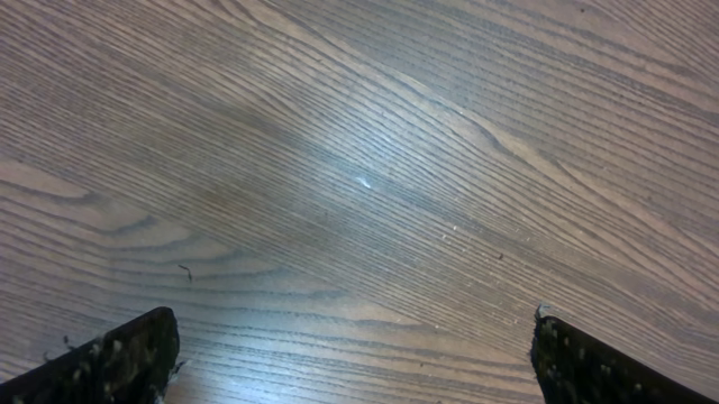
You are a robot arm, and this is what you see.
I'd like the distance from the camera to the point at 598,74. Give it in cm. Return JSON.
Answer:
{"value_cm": 29.0}
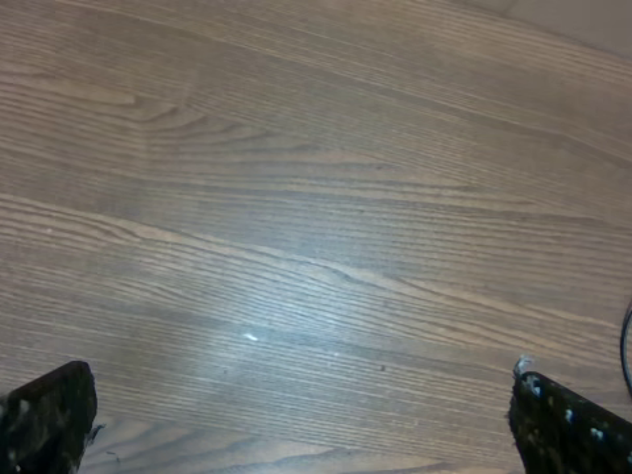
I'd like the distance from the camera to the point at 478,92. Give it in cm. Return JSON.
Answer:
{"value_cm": 51.4}
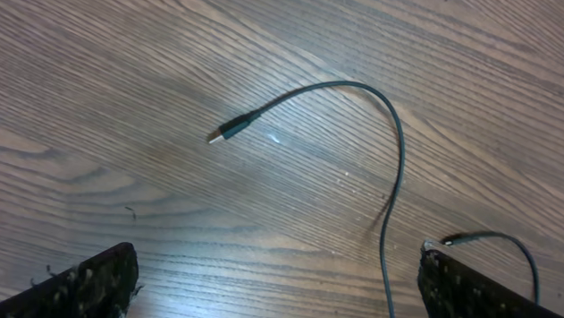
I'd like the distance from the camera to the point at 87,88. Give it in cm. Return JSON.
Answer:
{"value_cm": 23.3}
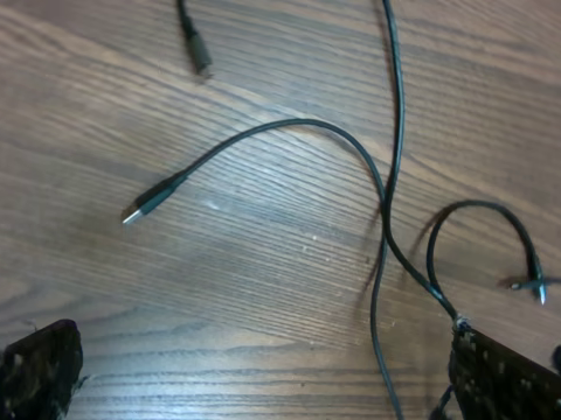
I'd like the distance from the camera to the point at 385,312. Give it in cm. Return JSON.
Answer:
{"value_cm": 30.2}
